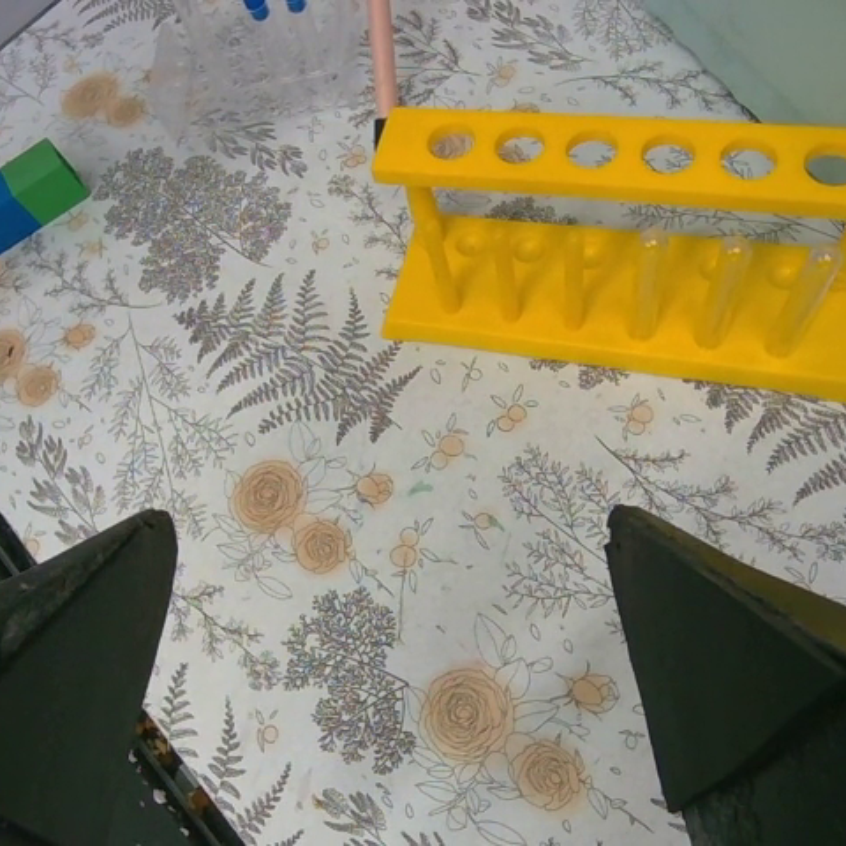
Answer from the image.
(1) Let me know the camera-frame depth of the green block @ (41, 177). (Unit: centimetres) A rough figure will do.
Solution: ~49 centimetres
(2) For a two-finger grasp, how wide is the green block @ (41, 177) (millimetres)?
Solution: ~39 millimetres
